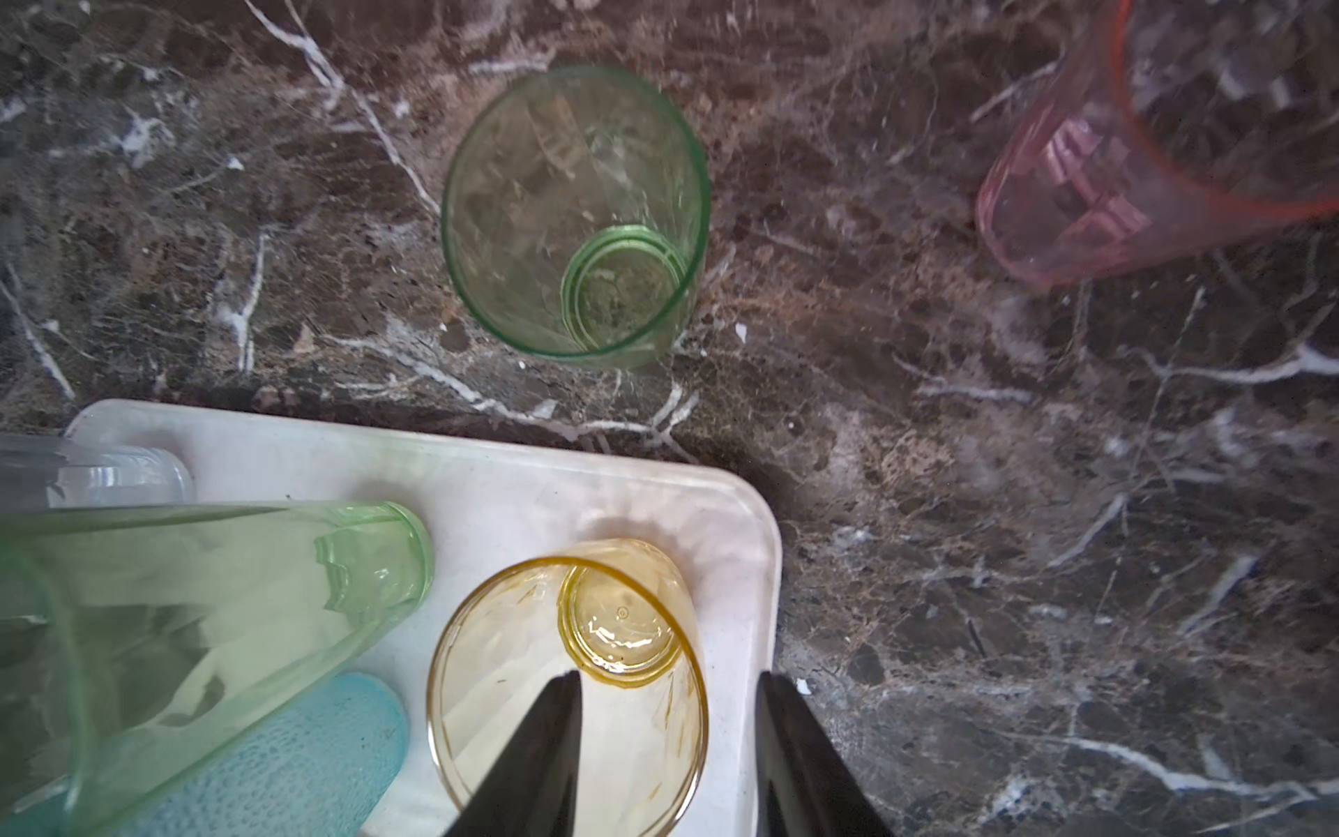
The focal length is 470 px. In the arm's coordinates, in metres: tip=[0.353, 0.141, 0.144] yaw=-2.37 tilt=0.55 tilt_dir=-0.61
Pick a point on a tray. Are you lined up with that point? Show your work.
Tray: pixel (506, 478)
Where the gripper would land: (696, 569)
Error right in the picture ~ -0.092 m
Error up in the picture ~ 0.038 m
Picture right, in the arm's axes = (cos(yaw), sin(yaw)) = (cos(-2.37), sin(-2.37)) = (-0.717, -0.697)
Picture up, in the arm's axes = (-sin(yaw), cos(yaw)) = (0.697, -0.717)
Move = error right * picture right + error up * picture up = -0.092 * (-0.717, -0.697) + 0.038 * (0.697, -0.717) = (0.092, 0.037) m
Target = tip + move = (0.353, 0.141) + (0.092, 0.037) = (0.445, 0.178) m
Length of the move = sqrt(0.092**2 + 0.037**2) = 0.099 m
Lined up (within 0.02 m)? 0.099 >= 0.02, so no
